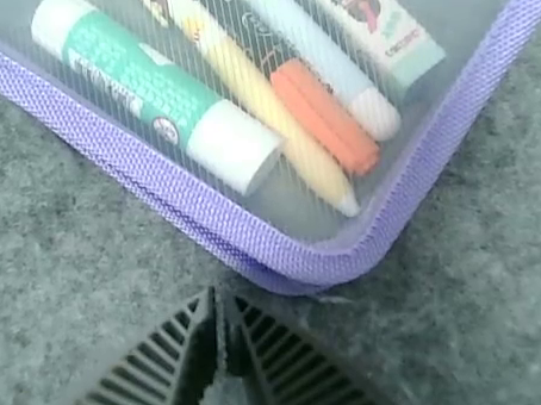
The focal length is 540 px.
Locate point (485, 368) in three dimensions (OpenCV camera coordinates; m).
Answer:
(0.059, 0.046, 0.149)

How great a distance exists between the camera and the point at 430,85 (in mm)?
175

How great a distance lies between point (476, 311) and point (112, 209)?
0.363 ft

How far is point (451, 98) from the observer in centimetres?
15.2

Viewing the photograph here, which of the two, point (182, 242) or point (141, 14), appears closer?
point (182, 242)

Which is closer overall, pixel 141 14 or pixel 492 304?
pixel 492 304

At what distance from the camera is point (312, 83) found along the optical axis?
0.173 meters

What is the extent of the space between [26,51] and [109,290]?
0.086 m

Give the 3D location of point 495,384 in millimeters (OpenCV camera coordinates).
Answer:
(61, 50, 148)

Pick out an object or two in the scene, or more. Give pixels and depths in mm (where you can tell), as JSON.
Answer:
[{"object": "green glue stick", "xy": [155, 92], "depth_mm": 161}, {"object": "orange-capped marker", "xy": [328, 114], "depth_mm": 170}, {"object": "small eraser", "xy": [364, 2]}, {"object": "yellow pen", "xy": [274, 123], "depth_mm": 170}]

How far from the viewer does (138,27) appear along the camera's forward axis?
0.596 ft

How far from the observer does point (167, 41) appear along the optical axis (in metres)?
0.180

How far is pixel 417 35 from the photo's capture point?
0.178 m

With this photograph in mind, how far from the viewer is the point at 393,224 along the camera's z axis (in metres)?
0.144

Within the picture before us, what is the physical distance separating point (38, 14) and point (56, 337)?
0.097 m

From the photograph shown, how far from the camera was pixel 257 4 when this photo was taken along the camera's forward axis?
7.19 inches

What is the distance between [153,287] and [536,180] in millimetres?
120

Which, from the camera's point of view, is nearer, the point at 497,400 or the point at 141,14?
the point at 497,400
